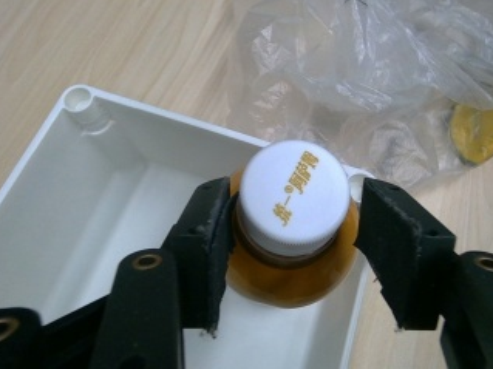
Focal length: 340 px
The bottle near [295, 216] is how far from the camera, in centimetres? 8.2 cm
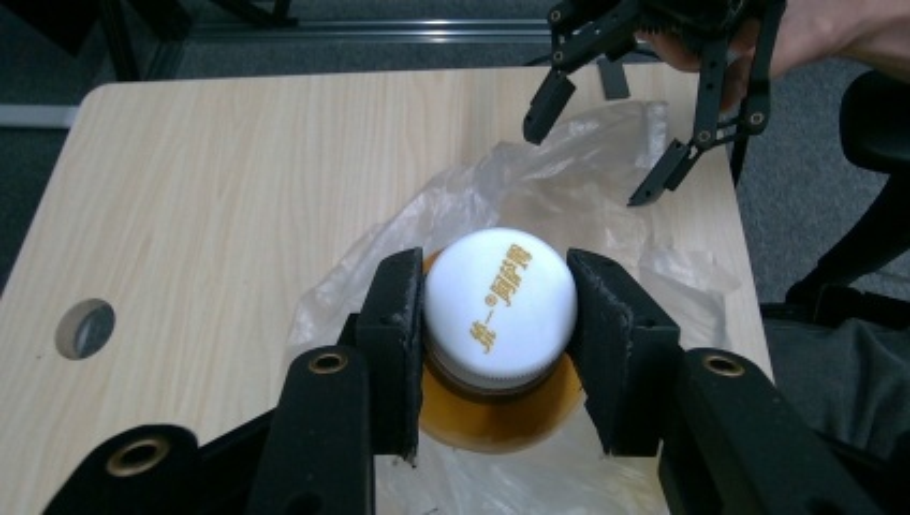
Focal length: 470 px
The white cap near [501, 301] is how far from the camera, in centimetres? 8.8 cm
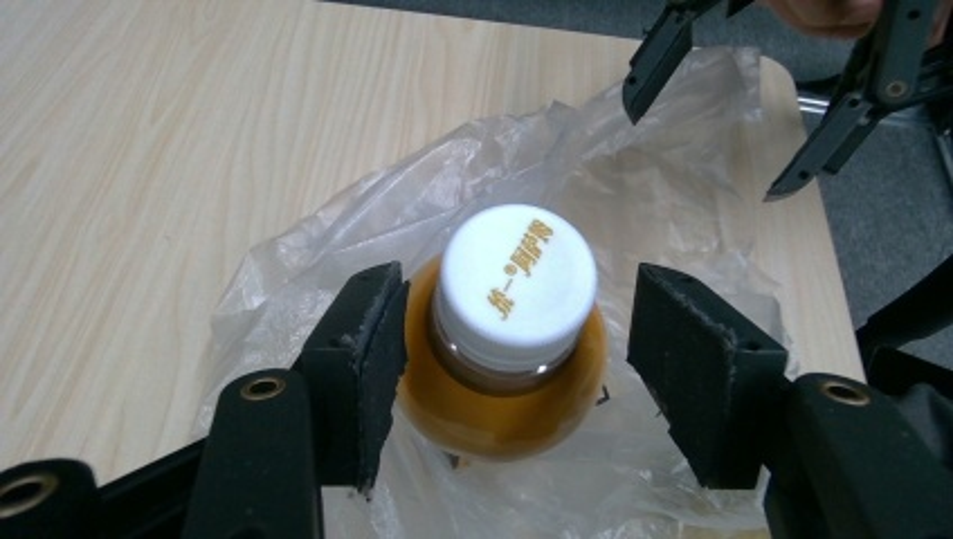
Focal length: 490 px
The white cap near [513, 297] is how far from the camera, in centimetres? 7.2 cm
